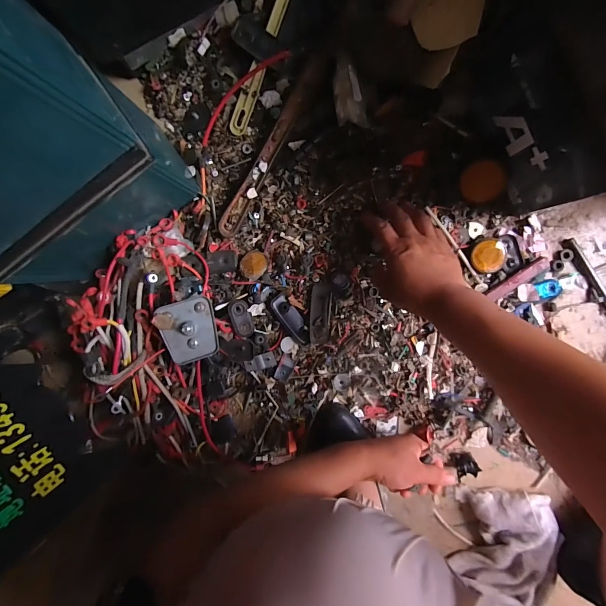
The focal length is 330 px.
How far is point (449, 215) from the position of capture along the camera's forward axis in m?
0.448

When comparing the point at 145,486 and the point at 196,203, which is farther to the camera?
the point at 145,486

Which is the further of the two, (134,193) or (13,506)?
(134,193)

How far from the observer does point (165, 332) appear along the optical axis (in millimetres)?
422

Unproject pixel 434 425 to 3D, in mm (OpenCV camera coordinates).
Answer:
(195, 182, 484)

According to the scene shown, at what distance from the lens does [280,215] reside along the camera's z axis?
1.499 feet

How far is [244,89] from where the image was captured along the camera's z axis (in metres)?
0.423

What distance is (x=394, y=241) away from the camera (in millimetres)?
381

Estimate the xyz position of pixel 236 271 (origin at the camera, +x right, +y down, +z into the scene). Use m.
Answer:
(-0.094, -0.045, 0.462)

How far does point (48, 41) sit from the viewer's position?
0.788 ft

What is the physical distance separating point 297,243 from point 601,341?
450 millimetres

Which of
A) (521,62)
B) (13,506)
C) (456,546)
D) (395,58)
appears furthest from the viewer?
(456,546)

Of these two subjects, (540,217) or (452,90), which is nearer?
(452,90)

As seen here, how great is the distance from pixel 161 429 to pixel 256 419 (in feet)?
0.472

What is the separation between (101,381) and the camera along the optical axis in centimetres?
40.2

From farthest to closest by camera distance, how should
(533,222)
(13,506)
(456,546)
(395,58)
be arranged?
(456,546) > (533,222) > (395,58) > (13,506)

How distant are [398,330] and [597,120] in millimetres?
291

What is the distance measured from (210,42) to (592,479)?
58.6 centimetres

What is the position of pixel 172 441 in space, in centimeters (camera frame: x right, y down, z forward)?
(-19.7, 20.9, 49.3)

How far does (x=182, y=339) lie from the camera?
1.408 ft

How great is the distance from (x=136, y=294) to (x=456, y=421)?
492 mm

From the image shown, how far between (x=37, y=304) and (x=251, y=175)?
371mm

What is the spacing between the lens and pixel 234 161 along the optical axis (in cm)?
44.7
